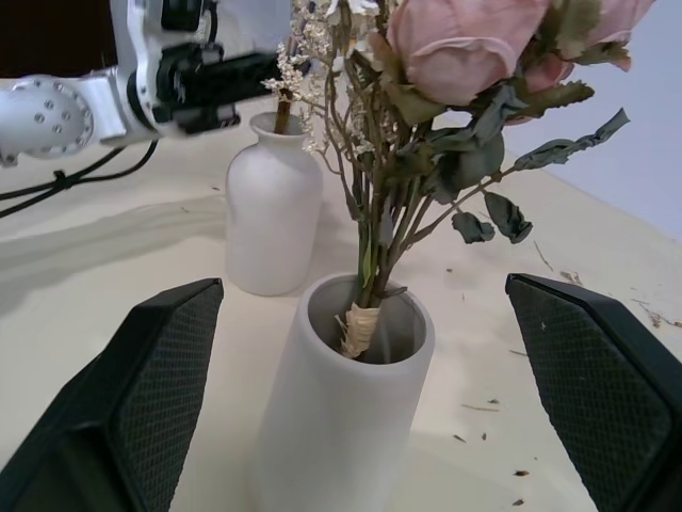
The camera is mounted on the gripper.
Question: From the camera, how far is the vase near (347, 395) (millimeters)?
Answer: 167 millimeters

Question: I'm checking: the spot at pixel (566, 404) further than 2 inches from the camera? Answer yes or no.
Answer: yes

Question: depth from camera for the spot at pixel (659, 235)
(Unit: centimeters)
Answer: 56.8 centimeters

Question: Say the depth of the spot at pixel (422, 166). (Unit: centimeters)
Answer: 14.3 centimeters

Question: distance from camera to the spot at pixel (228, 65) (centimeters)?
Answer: 28.4 centimeters

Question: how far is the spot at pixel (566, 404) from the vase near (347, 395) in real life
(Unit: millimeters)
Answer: 100 millimeters

